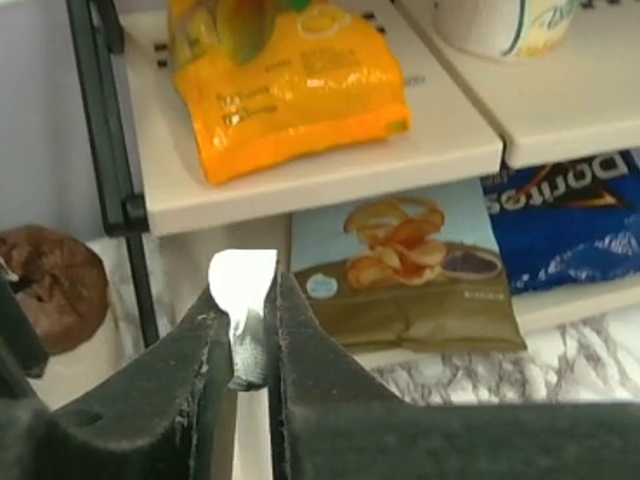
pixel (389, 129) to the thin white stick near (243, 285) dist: 30.5 cm
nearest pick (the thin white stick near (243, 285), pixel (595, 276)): The thin white stick near (243, 285)
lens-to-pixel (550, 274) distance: 60.4 cm
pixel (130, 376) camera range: 9.2 cm
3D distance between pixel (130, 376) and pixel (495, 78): 45.0 cm
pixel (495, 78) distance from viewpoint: 49.3 cm
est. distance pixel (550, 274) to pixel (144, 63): 38.3 cm
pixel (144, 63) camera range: 49.8 cm
